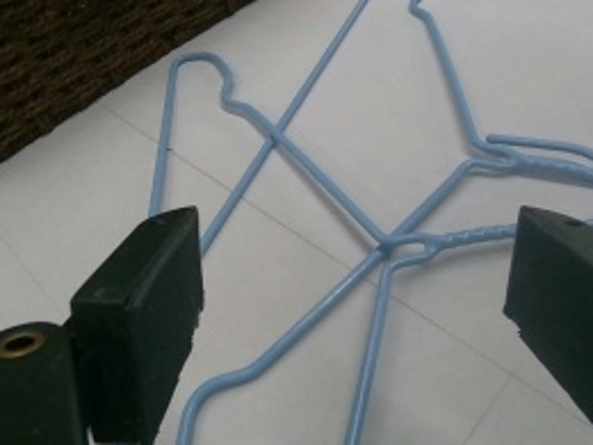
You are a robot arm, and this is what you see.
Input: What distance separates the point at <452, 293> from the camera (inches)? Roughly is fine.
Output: 7 in
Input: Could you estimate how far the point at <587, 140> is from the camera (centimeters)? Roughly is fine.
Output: 22 cm
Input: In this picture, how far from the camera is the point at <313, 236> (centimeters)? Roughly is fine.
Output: 21 cm
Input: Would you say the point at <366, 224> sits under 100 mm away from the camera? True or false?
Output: false
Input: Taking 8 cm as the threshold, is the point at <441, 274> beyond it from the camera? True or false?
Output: true
